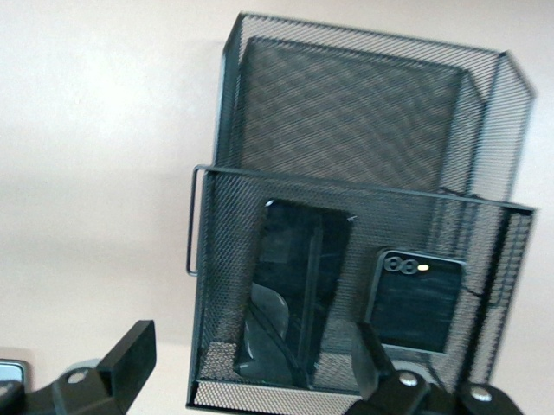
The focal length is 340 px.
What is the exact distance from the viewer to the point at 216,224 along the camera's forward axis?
26.8 centimetres

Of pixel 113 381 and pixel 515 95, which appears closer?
pixel 113 381

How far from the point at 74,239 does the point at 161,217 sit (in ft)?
0.364

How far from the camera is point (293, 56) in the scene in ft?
1.205

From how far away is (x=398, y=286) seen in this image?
0.870 ft

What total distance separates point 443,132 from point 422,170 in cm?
4.9

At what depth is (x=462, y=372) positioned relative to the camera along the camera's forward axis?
0.300 m

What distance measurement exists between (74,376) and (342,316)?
0.216 metres

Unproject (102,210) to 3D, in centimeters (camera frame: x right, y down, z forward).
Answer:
(-21.1, 0.2, 39.7)

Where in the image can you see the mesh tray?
(201, 285)

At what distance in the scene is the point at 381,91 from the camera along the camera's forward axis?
0.375 meters

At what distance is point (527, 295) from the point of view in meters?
0.422

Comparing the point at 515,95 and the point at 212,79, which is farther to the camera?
the point at 212,79

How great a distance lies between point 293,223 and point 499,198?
0.581ft

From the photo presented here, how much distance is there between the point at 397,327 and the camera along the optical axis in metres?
0.272

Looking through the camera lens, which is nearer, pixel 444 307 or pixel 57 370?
pixel 444 307

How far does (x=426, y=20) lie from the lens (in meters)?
0.364

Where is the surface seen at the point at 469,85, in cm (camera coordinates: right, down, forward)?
(20.4, -13.3, 35.5)
